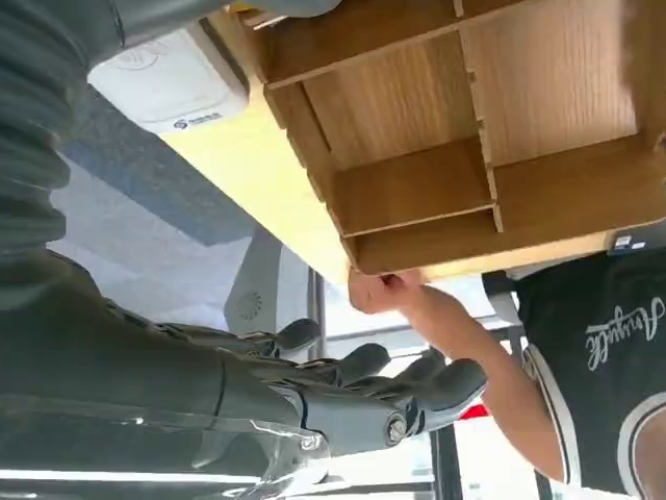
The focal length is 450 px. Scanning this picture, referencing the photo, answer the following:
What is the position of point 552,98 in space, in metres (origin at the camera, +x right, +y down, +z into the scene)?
(0.129, -0.089, 0.255)

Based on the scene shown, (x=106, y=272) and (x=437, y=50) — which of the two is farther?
(x=106, y=272)

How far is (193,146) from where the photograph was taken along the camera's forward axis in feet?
1.278

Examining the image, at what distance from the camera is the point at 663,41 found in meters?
0.212

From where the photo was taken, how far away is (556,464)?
2.348 ft

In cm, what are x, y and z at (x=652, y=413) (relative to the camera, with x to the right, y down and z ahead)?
(50.7, 25.8, 66.6)

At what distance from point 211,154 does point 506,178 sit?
0.248 meters

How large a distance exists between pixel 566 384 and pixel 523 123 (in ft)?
2.069

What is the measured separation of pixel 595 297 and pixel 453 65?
689 millimetres

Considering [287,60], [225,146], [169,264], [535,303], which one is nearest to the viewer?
[287,60]

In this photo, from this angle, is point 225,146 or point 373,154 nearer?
point 373,154

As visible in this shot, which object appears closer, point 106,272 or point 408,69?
point 408,69

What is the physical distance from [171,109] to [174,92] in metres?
0.016

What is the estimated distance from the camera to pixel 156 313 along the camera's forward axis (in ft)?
10.174

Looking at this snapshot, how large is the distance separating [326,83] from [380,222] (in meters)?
0.089

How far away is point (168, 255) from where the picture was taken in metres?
2.339

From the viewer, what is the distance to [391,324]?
3640 mm

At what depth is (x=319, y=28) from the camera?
0.231 metres

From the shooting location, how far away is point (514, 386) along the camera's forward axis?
761 millimetres

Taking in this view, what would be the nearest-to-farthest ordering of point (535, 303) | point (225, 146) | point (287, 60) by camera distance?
1. point (287, 60)
2. point (225, 146)
3. point (535, 303)

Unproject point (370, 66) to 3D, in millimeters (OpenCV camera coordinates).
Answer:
(22, -105, 257)

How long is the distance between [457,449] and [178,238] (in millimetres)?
2631

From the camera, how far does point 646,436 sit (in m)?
0.657
